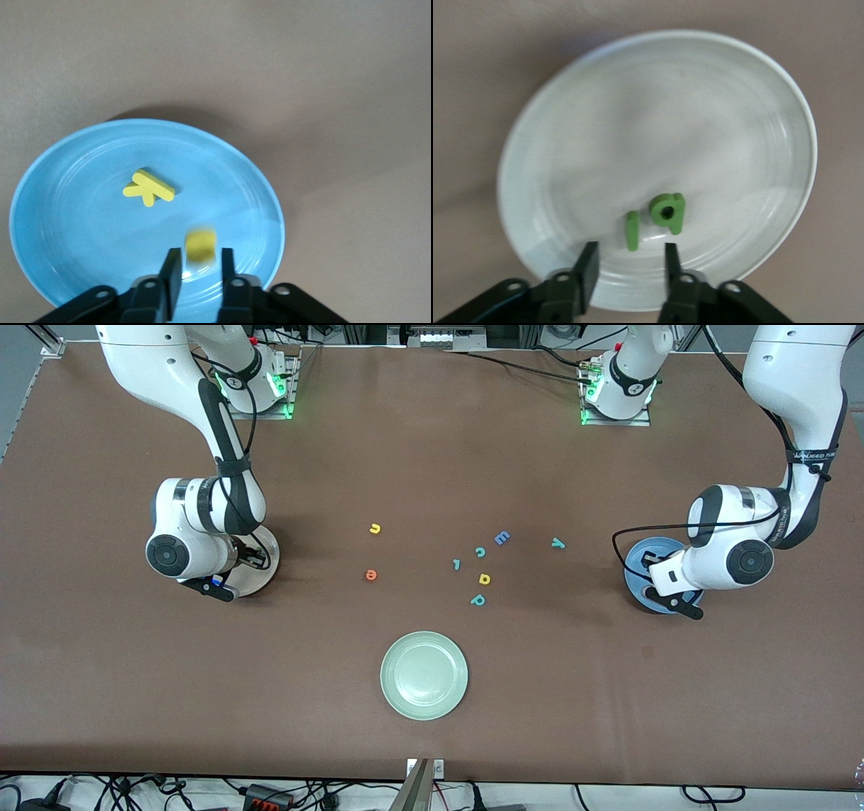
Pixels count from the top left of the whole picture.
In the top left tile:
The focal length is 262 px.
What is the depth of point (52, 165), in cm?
17.3
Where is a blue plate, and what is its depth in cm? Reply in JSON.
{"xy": [59, 255], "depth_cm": 20.5}
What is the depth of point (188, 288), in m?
0.233
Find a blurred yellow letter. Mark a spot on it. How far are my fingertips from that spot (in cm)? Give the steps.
Where the fingertips would meet: at (201, 263), depth ≈ 16.4 cm
Blurred yellow letter: at (201, 242), depth ≈ 15.4 cm
Forward = object depth − fingertip depth = 15.4 − 16.4 = -1.0 cm
Right of the fingertips ≈ 0.0 cm
Down from the fingertips ≈ -1.6 cm
Distance = √(forward² + right² + down²) = √((-1.0)² + 0.0² + (-1.6)²) = 1.9 cm
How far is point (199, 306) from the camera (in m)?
0.235
